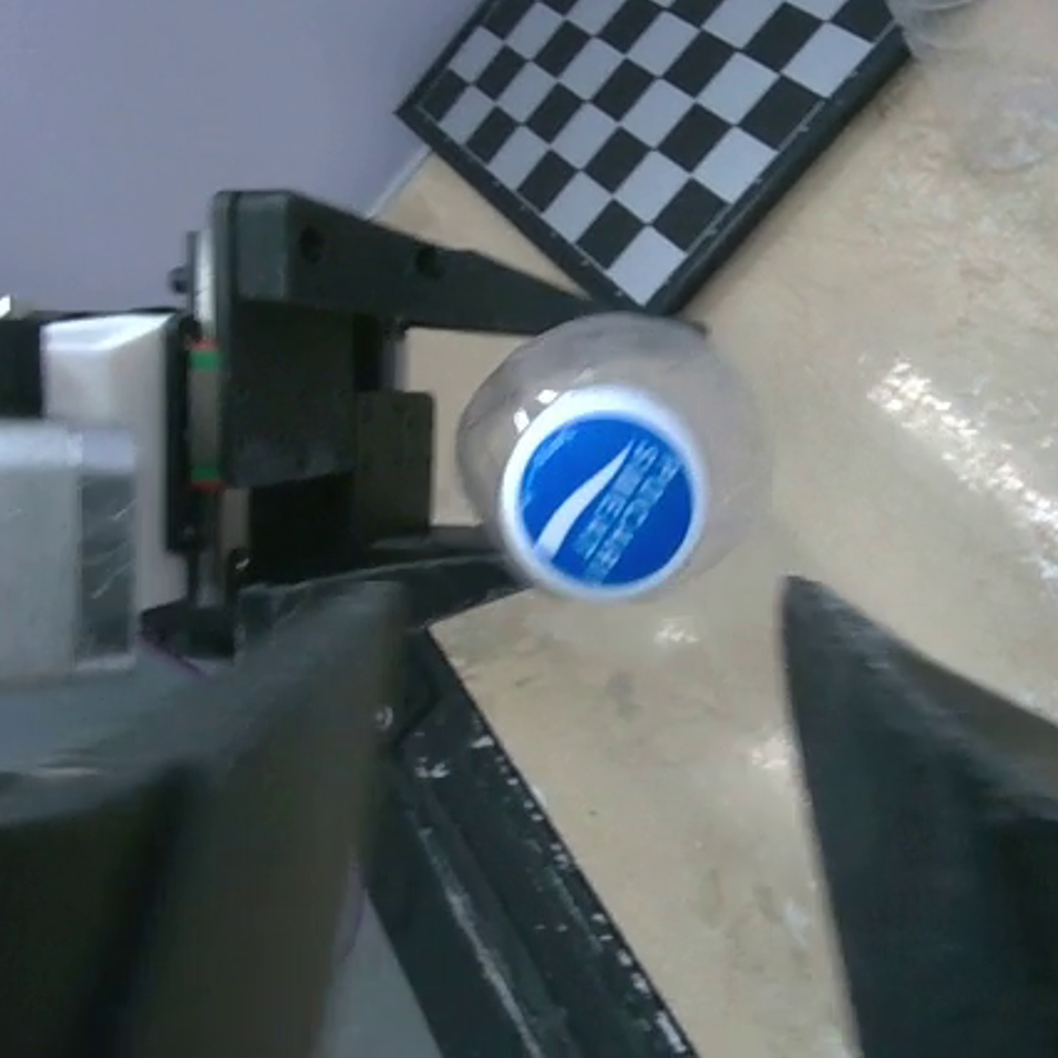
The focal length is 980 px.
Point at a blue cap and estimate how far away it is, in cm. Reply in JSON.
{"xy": [604, 497], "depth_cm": 13.1}
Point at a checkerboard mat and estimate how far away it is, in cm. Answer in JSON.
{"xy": [699, 60], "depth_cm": 56.1}
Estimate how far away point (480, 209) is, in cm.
65.0
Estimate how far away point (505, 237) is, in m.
0.627
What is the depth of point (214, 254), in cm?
19.1
